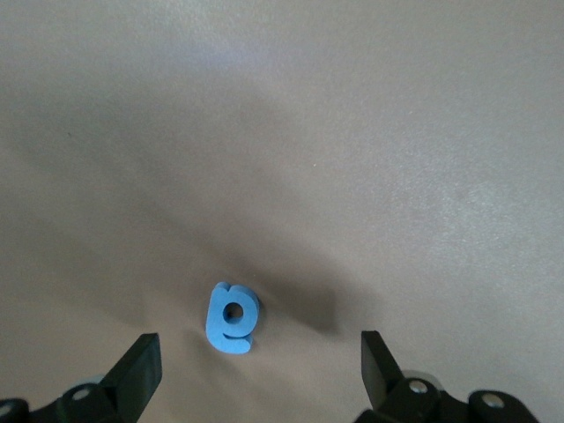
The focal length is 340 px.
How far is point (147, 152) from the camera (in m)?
0.157
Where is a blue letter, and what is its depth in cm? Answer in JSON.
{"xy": [227, 332], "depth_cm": 16.2}
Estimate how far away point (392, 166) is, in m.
0.153
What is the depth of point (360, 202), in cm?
15.7
